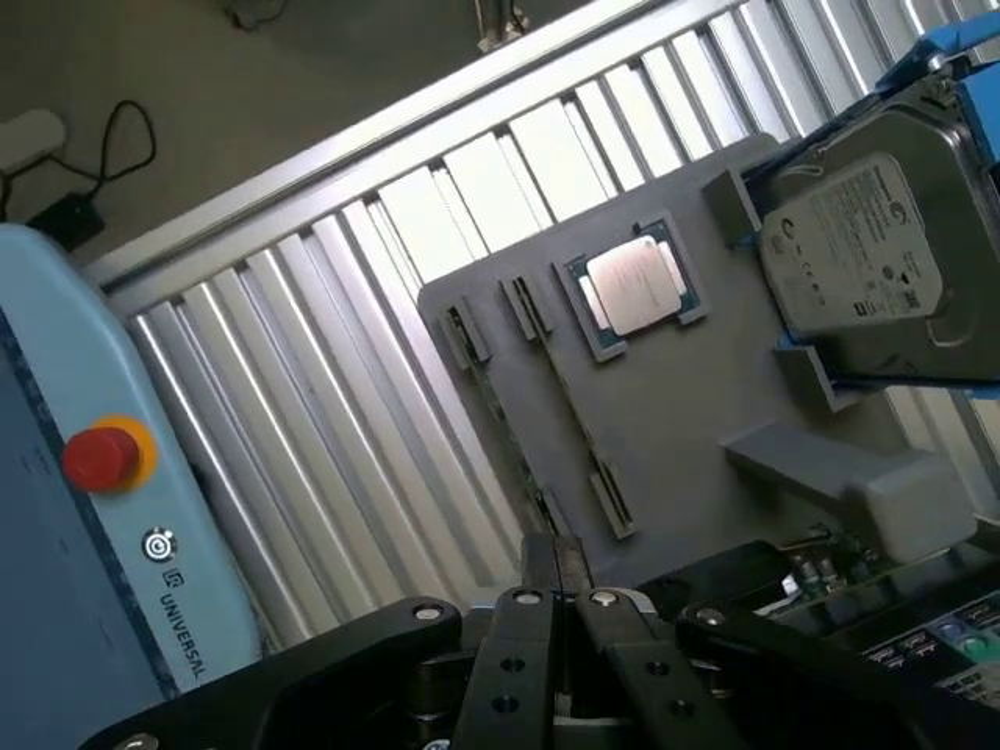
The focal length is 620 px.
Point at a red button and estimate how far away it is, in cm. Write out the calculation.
Location: (99, 453)
Edge pixels: (101, 428), (101, 491)
Size in the image = 491 - 428 = 63 px
Real size ≈ 2.9 cm
Distance = focal length * real size / size in the image = 620 * 2.9 / 63 = 28.5 cm
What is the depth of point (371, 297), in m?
0.338
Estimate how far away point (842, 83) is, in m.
0.328
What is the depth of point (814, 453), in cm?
25.8
